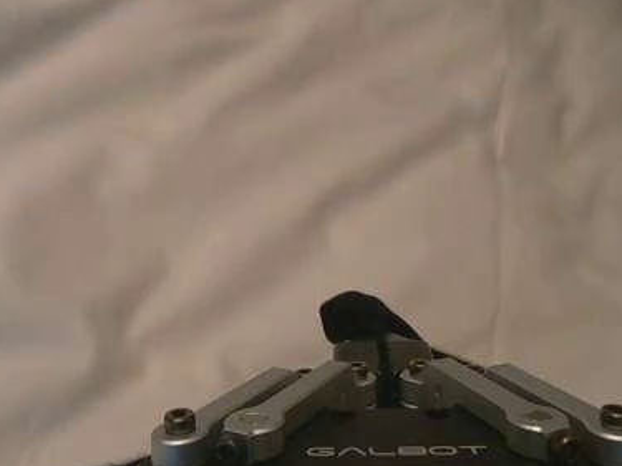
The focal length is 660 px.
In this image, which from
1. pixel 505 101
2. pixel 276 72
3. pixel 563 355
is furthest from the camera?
pixel 505 101

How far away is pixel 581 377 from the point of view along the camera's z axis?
0.36 metres

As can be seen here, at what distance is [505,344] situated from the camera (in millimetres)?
348

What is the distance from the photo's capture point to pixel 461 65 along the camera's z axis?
1.917 feet

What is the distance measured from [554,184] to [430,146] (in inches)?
4.61

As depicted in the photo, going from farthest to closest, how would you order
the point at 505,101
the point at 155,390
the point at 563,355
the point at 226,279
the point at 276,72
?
the point at 505,101, the point at 276,72, the point at 563,355, the point at 226,279, the point at 155,390

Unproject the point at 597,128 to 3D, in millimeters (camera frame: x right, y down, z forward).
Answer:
(287, -104, 638)

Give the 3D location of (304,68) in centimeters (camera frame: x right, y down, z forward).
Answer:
(-0.5, -11.9, 47.2)

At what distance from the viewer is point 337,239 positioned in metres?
0.36

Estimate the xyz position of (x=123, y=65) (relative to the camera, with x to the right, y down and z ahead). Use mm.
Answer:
(-111, -99, 389)

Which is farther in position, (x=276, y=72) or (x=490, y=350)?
(x=276, y=72)

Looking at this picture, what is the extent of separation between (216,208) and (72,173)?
7.2cm

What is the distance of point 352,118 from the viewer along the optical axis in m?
0.45

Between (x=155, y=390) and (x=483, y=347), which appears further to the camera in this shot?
(x=483, y=347)

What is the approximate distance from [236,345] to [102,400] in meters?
0.06

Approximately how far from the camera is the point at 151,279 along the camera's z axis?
0.30 m

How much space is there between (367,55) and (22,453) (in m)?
0.40

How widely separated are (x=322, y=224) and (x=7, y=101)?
0.573 ft

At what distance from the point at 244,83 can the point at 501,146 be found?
21.0cm

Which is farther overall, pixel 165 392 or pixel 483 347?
pixel 483 347

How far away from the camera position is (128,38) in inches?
16.05

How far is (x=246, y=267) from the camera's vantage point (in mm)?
325

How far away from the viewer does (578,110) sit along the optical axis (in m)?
0.65
